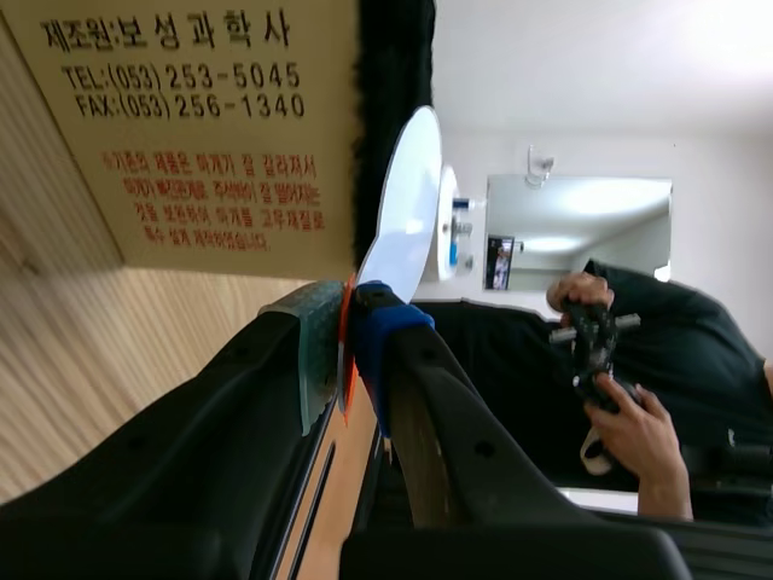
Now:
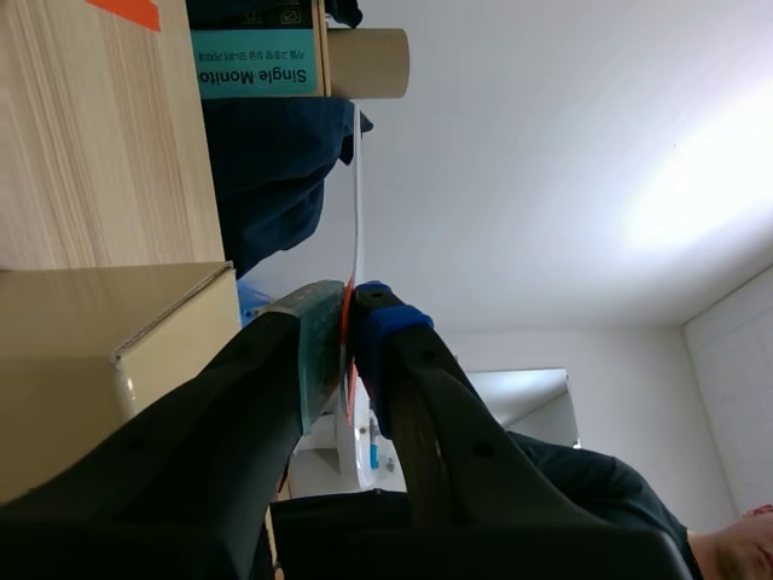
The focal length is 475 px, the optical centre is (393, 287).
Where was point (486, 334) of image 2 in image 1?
[588, 136]
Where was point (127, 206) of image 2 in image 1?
out of view
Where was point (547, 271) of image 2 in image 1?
[684, 53]
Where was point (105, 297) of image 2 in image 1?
out of view
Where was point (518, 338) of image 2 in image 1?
[624, 144]
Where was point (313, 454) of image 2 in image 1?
hidden
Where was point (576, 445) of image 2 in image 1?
[665, 267]
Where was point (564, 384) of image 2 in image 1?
[666, 203]
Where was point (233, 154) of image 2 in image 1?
out of view
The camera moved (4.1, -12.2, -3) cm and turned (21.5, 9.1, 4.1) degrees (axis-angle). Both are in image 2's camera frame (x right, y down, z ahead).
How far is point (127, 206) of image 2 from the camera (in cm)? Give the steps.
Same point in image 1: out of view, so can't triangulate
Estimated depth ≈ 31.1 cm
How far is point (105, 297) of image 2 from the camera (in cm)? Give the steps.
Same point in image 1: out of view, so can't triangulate
Estimated depth ≈ 17.4 cm
